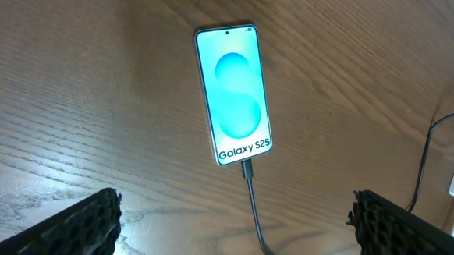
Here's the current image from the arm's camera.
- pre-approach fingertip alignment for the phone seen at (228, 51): 0.3 inches left / 0.6 inches up
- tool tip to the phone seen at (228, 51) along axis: 7.7 inches
